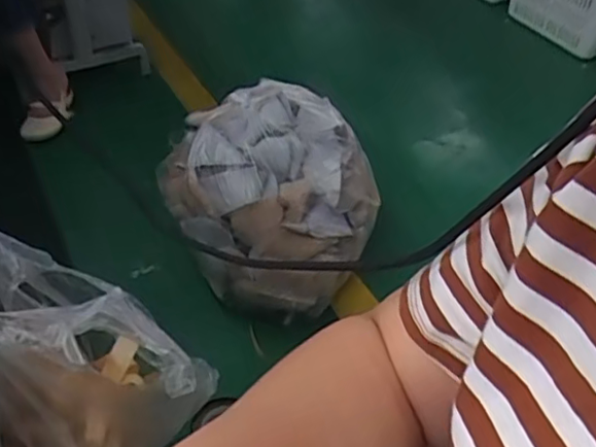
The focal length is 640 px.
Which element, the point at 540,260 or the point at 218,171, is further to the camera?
the point at 218,171

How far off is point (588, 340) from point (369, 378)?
0.13 metres

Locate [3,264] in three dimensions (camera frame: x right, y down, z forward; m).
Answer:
(-0.208, 0.029, 0.444)

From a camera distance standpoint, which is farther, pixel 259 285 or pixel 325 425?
pixel 259 285

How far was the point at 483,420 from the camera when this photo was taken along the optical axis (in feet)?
0.81

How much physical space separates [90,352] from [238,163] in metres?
0.68

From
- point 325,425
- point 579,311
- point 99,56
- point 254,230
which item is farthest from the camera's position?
point 99,56

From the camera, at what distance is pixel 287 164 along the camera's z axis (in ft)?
4.12

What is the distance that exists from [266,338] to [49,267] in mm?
877

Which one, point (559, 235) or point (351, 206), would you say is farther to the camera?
point (351, 206)

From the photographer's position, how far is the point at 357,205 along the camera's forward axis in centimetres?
133.5

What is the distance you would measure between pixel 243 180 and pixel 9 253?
0.78 m

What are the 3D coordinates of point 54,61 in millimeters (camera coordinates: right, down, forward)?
(-736, -489, 1904)

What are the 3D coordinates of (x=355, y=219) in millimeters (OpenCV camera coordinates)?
(120, -8, 1342)

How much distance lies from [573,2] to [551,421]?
2376 millimetres

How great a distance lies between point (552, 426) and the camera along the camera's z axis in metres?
0.22

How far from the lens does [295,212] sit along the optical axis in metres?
1.24

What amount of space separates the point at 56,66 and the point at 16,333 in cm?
176.7

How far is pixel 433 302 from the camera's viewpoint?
313 mm

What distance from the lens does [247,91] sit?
1332mm

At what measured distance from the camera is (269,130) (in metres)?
1.27

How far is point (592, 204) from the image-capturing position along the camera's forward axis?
0.723 ft

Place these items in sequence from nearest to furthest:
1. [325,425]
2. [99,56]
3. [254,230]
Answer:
[325,425], [254,230], [99,56]
